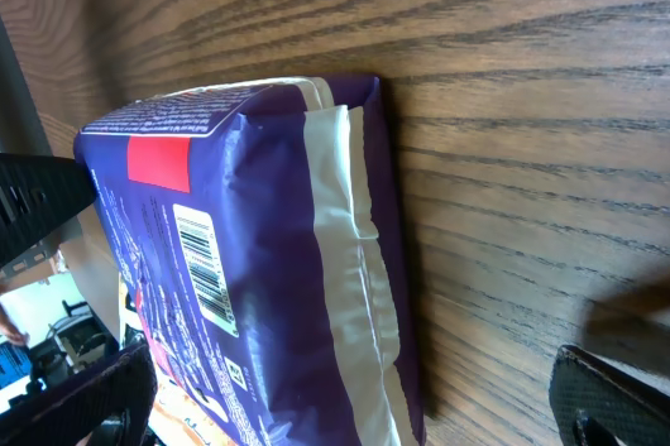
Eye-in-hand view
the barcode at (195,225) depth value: 9.8 centimeters
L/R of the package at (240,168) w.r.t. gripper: left
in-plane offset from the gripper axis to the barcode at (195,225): 3.7 centimeters left, then 2.8 centimeters up
